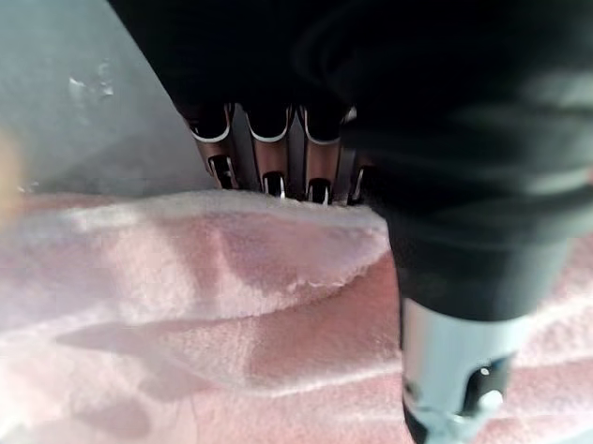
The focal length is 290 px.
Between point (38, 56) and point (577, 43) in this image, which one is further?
point (38, 56)

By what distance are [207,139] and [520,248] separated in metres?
0.089

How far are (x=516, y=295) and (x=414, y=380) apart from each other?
42mm

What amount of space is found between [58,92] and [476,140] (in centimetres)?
15.3

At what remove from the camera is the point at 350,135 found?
0.070m

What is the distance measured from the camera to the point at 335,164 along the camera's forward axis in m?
0.099

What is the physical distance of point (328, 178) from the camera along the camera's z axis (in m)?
0.099

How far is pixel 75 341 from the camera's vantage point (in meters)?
0.137

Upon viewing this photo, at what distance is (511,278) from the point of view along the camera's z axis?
0.208 ft

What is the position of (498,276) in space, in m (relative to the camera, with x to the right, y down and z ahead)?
(0.044, 0.012, 0.063)

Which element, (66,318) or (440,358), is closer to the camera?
(440,358)

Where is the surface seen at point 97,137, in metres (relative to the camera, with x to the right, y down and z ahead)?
(-0.082, -0.035, 0.127)

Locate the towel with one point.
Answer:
(185, 307)

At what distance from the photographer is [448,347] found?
76mm

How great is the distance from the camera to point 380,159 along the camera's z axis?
0.068 meters

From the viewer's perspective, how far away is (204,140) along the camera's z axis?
97 millimetres

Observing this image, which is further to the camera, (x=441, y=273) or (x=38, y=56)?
(x=38, y=56)

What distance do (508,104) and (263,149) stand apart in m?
0.068
